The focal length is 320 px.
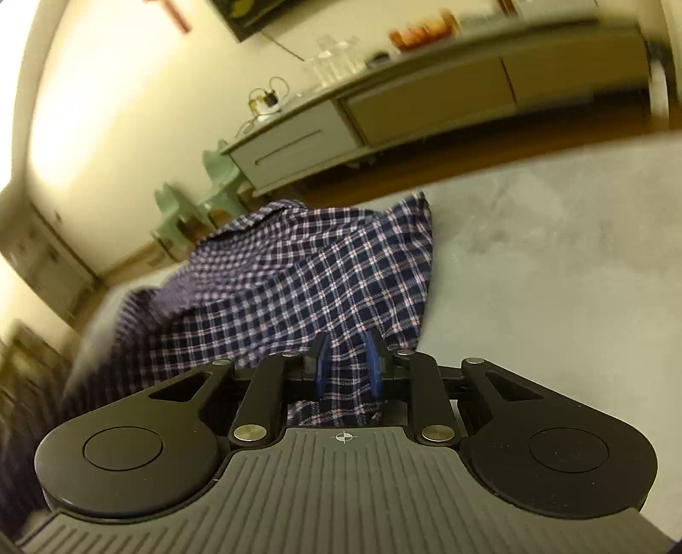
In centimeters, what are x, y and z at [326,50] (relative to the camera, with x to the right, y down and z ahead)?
(-8.3, -84.8, 98.8)

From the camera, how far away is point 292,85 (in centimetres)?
131.4

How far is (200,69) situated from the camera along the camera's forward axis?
1326mm

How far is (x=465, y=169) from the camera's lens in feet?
3.323

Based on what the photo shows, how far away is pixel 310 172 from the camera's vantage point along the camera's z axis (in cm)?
130.7

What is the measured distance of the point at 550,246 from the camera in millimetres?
148

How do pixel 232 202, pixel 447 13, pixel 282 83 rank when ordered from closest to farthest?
pixel 447 13 → pixel 282 83 → pixel 232 202

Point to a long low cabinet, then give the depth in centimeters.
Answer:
[426,102], 91.1 centimeters

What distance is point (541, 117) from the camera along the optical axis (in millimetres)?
941

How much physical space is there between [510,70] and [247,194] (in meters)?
1.438

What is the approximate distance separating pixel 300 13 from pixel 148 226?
234.2cm

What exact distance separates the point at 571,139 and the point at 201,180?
2.109 m

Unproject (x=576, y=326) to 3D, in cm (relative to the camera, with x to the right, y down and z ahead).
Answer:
(10.1, 2.3, 11.3)

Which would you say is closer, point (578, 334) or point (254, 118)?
point (578, 334)

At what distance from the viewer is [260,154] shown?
1.316m

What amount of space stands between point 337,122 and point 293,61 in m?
0.491

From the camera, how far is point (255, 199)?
5.504 ft

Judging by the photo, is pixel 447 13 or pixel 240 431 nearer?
pixel 240 431
